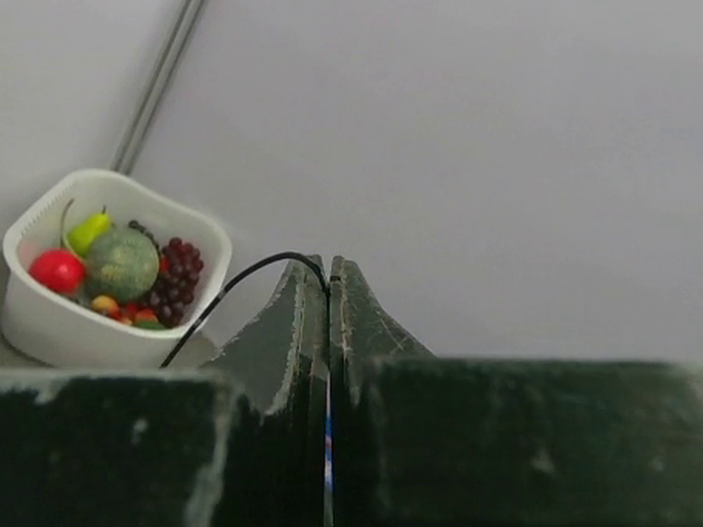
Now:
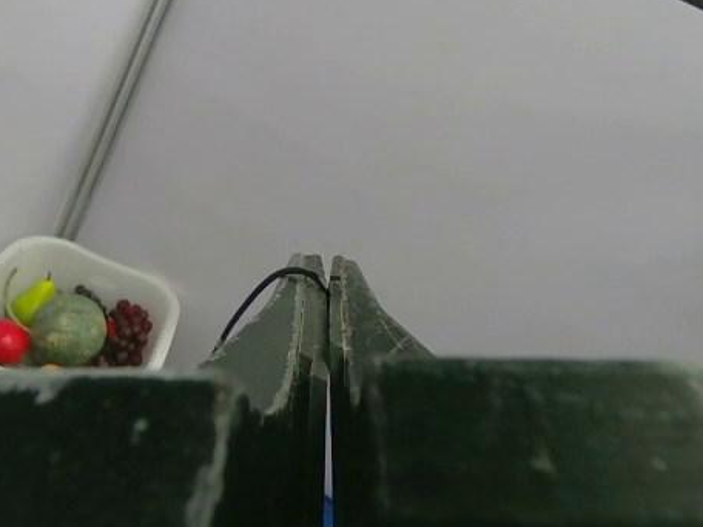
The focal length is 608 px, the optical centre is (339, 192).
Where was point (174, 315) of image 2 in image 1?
[226, 255]
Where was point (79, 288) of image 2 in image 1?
[133, 223]
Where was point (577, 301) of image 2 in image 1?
[652, 267]
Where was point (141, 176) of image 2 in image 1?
[198, 113]
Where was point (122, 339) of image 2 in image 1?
[174, 276]
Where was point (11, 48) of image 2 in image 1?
out of view
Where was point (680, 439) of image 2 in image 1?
on the gripper
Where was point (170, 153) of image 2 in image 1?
[228, 90]
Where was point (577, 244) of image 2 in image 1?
[658, 206]
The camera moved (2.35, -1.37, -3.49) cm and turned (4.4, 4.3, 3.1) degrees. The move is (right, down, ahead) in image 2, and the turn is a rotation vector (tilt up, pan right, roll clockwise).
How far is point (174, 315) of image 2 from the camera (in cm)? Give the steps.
Same point in image 1: (226, 255)
Lens distortion: small
With the camera's turn undone = (226, 255) rotated by (-4.4, -4.3, -3.1) degrees = (181, 312)
Disparity in x = 181 - 174 = 7 px, too small to triangulate
Estimated depth ≈ 101.4 cm
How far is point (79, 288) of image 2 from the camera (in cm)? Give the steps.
Same point in image 1: (133, 223)
Lens distortion: small
With the camera's turn undone = (133, 223) rotated by (-4.4, -4.3, -3.1) degrees = (82, 284)
Disparity in y = 284 - 288 = -4 px, too small to triangulate
Estimated depth ≈ 106.0 cm
